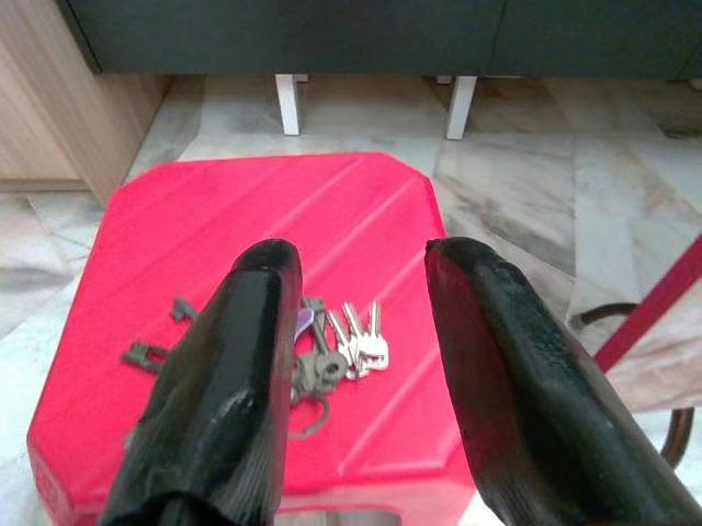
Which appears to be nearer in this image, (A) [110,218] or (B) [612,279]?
(A) [110,218]

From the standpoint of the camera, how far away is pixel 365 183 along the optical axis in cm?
36.1

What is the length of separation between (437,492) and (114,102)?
991 millimetres

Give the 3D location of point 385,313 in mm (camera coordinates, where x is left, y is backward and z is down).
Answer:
(-24, -283, 35)

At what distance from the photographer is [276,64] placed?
844mm

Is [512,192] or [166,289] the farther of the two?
[512,192]

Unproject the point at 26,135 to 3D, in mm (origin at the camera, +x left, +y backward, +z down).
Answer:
(567, -779, -220)

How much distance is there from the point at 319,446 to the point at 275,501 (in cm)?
18.3

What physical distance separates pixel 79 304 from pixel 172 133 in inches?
35.23

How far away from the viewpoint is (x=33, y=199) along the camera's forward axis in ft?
3.129

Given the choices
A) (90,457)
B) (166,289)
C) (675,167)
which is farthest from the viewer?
(675,167)

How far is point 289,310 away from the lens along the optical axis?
0.263 ft

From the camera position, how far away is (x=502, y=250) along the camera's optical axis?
85.5cm

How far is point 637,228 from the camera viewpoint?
88.6 cm

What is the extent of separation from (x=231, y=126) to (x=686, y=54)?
0.962 metres

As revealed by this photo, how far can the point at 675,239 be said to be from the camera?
86.9 centimetres

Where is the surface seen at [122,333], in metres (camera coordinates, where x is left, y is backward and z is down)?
(0.146, -0.285, 0.048)

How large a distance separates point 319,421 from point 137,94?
1.032 meters

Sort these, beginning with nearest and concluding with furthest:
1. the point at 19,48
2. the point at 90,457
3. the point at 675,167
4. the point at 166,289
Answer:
the point at 90,457 → the point at 166,289 → the point at 19,48 → the point at 675,167

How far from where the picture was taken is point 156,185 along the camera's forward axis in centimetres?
36.0

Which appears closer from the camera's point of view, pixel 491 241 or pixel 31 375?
pixel 31 375

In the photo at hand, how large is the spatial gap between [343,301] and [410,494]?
119mm

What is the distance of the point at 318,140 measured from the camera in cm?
105.9
